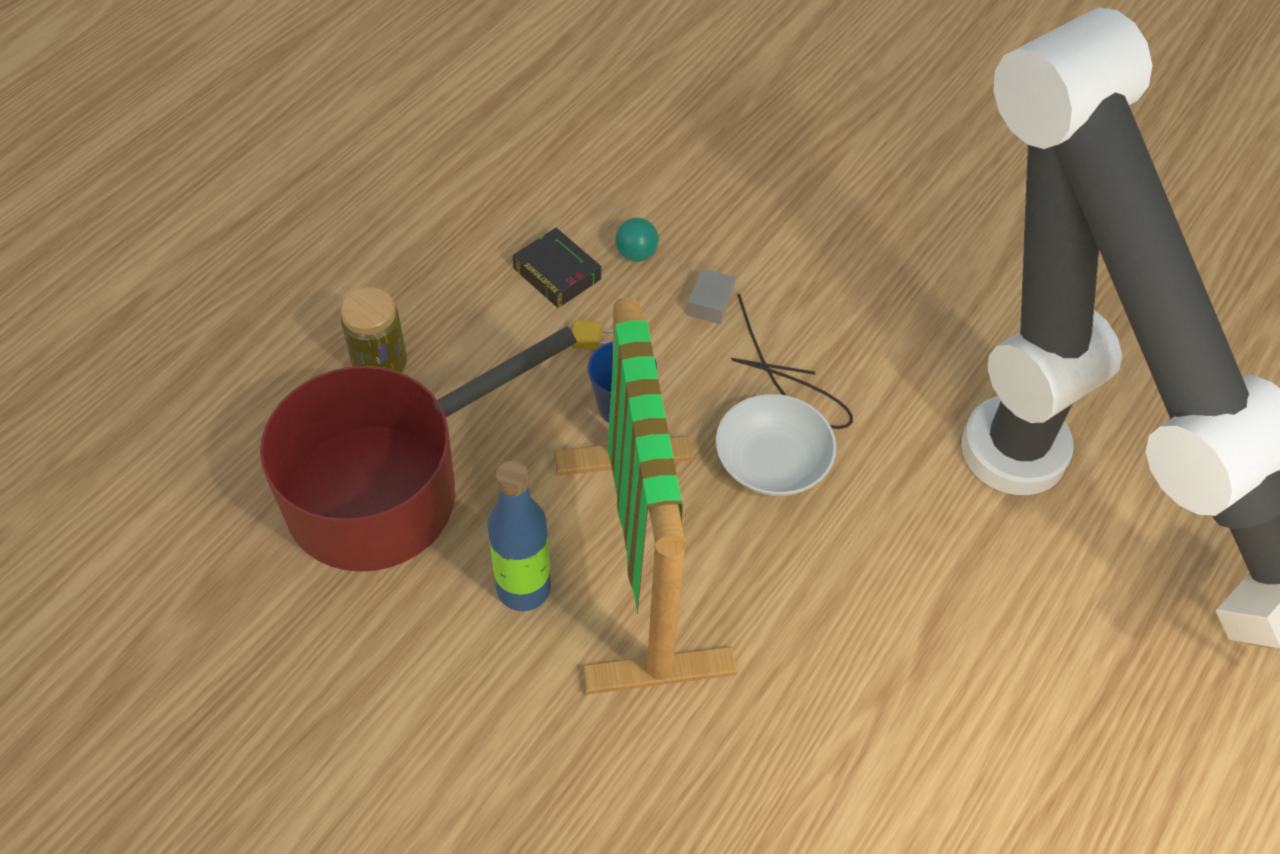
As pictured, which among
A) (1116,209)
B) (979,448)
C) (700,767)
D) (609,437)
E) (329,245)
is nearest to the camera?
(1116,209)

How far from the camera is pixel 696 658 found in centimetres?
143.2

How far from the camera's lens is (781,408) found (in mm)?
1604

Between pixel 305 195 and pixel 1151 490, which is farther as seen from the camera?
pixel 305 195

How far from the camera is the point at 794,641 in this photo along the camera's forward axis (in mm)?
1458

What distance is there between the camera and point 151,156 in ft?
6.05

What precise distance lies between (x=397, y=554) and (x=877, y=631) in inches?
20.79

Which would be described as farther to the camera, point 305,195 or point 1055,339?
point 305,195

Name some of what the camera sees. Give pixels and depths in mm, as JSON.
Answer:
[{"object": "bowl", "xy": [775, 444], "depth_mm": 1597}, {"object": "charger", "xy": [588, 334], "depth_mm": 1660}]

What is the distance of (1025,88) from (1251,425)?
363mm

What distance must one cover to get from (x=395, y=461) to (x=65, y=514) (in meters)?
0.37

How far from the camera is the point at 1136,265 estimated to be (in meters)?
1.22

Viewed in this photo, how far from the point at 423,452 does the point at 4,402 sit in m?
0.51

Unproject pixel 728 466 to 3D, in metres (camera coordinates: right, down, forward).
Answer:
(0.102, 0.045, 1.557)

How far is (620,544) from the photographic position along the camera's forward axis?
59.88 inches

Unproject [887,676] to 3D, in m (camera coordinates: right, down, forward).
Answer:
(0.262, 0.264, 1.438)

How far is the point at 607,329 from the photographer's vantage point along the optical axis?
5.501ft

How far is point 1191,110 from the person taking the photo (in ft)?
6.37
